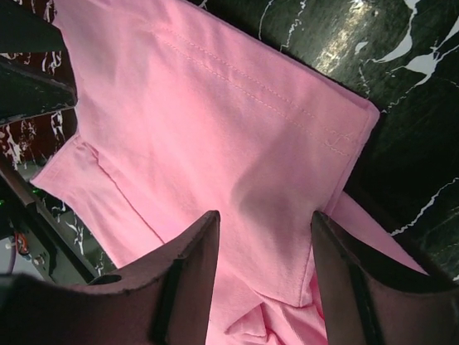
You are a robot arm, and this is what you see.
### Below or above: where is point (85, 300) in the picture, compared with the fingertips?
below

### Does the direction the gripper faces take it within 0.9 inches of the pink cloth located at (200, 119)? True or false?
false

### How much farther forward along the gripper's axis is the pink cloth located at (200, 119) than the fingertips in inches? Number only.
1.7

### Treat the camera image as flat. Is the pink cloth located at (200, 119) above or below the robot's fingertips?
above

